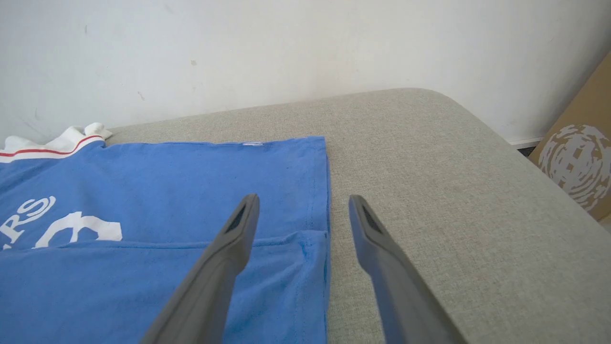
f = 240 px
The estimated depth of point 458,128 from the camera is 308 mm.
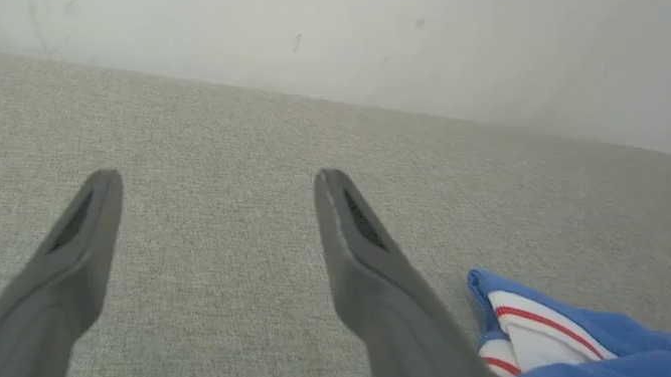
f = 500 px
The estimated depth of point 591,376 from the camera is 217 mm.
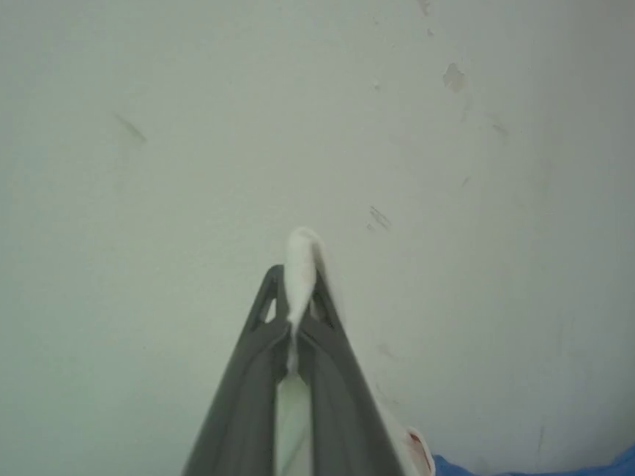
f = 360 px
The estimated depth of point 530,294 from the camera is 240 mm.
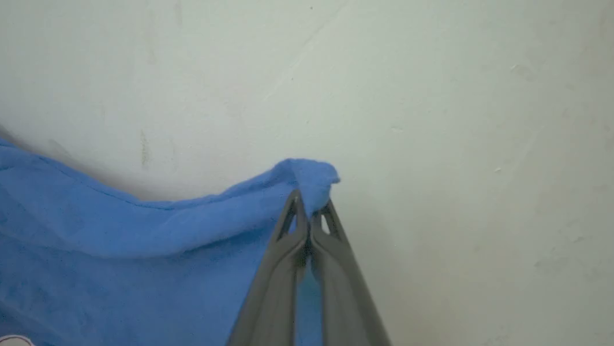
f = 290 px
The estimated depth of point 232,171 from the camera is 180 mm.
